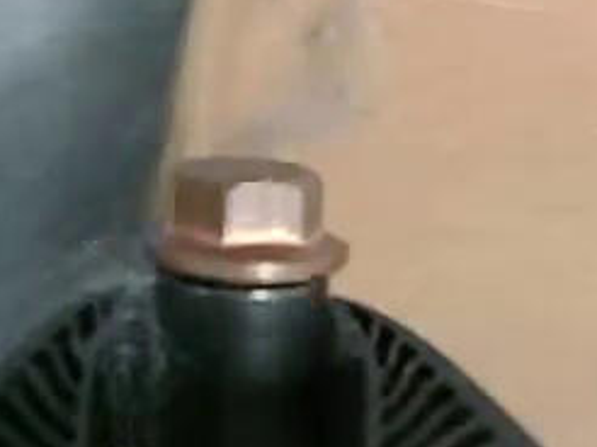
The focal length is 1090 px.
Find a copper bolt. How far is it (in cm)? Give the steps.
Pixel: (248, 224)
Edges: (165, 216), (322, 226)
Size in the image = √((322 − 165)² + (226 − 216)²) = 157 px
Real size ≈ 1.7 cm
Depth = focal length × real size / size in the image = 1090 × 1.7 / 157 = 11.8 cm
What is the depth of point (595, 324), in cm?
22.5
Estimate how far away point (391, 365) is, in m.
0.114
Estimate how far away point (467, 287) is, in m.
0.226
